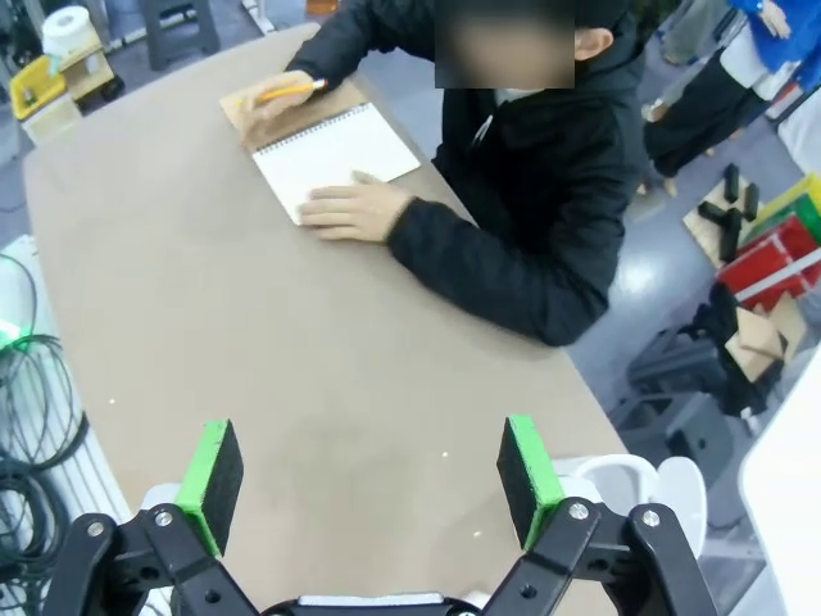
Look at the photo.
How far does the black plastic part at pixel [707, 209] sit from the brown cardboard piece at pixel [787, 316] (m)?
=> 0.700
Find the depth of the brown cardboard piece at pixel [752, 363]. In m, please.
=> 1.170
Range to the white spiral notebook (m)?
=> 0.656
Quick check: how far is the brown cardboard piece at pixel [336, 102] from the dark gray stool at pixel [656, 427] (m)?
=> 1.164
